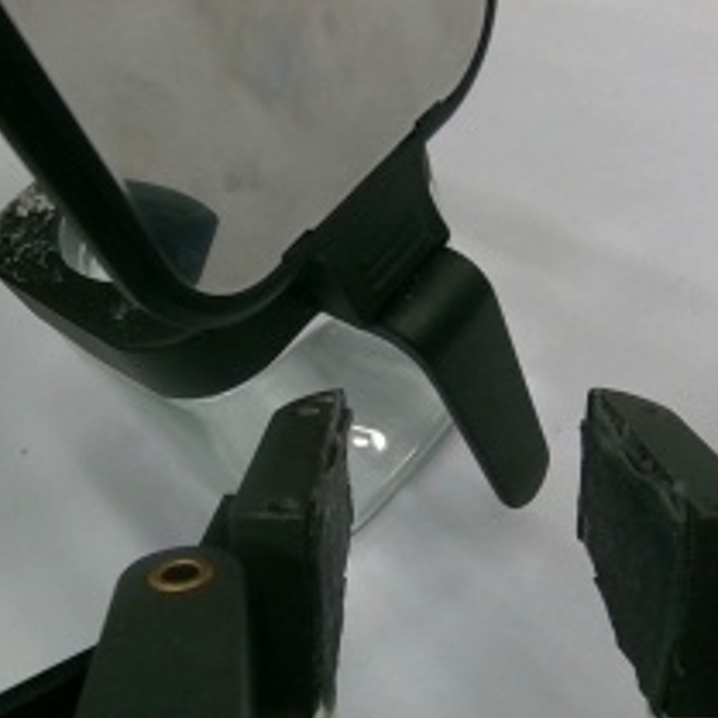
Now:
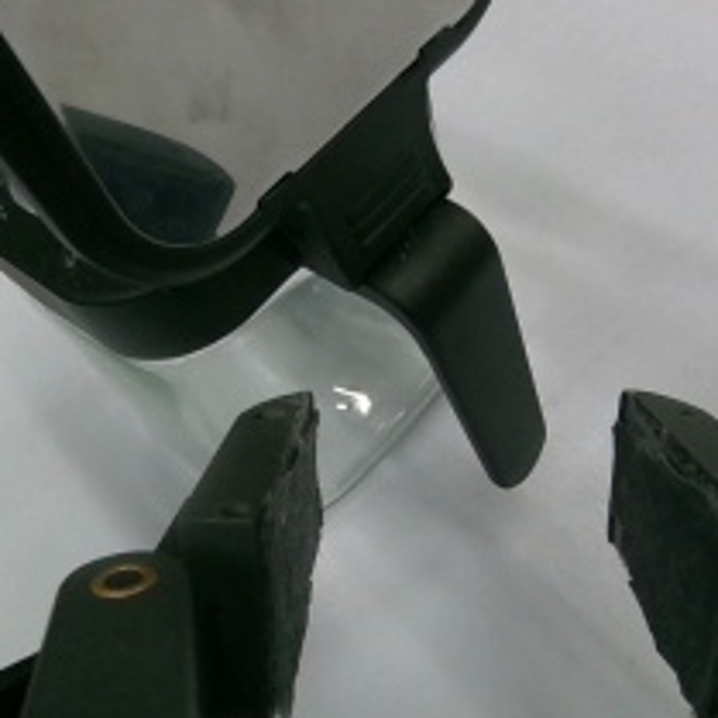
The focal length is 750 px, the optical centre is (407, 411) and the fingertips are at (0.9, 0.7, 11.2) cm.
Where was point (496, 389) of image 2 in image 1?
[500, 417]
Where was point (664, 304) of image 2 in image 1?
[656, 334]
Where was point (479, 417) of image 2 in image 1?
[485, 442]
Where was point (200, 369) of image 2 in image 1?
[232, 406]
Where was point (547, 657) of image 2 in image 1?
[561, 667]
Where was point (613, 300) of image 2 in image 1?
[607, 333]
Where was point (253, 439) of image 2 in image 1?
[292, 436]
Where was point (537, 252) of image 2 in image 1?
[535, 292]
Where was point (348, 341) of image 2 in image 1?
[364, 383]
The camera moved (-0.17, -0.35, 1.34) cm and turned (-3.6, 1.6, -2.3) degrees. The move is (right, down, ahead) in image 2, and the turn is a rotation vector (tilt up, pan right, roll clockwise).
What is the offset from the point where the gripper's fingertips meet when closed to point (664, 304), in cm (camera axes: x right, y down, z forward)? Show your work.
Match in image 1: (656, 334)
Lens distortion: small
Without the rotation = (656, 334) rotated by (3.6, -1.6, 2.3) degrees = (639, 297)
Parallax in x = 639 - 664 = -25 px
Pixels from centre = 639 - 407 = 232 px
Depth = (focal length · move right - pixels from centre · move ahead) / parallax = (750 · (-0.17) - 232 · 1.34) / (-25) = (-127.5 - 310.88) / (-25) = -438.38 / (-25) = 17.5 cm
Right of the camera = (x - centre x) · depth / focal length = (664 - 407) · 17.5 / 750 = 6.0 cm
Down from the camera = (y - centre y) · depth / focal length = (304 - 411) · 17.5 / 750 = -2.5 cm
Offset = (right, down, depth) - fingertips = (6.0, -2.5, 17.5) - (0.9, 0.7, 11.2) = (5.1, -3.2, 6.3) cm
Between the fingers? no
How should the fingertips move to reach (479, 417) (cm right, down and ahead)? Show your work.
Match in image 1: (485, 442)
Lens distortion: small
Without the rotation = (485, 442) rotated by (3.6, -1.6, 2.3) degrees = (463, 398)
Parallax in y = 398 - 417 = -19 px
Pixels from centre = 398 - 411 = -13 px
Depth = (focal length · move down - pixels from centre · move ahead) / parallax = (750 · (-0.35) - (-13) · 1.34) / (-19) = (-262.5 - (-17.42)) / (-19) = -245.08 / (-19) = 12.9 cm
Right of the camera = (x - centre x) · depth / focal length = (479 - 407) · 12.9 / 750 = 1.2 cm
Down from the camera = (y - centre y) · depth / focal length = (417 - 411) · 12.9 / 750 = 0.1 cm
Offset = (right, down, depth) - fingertips = (1.2, 0.1, 12.9) - (0.9, 0.7, 11.2) = (0.3, -0.6, 1.7) cm
Between the fingers? no
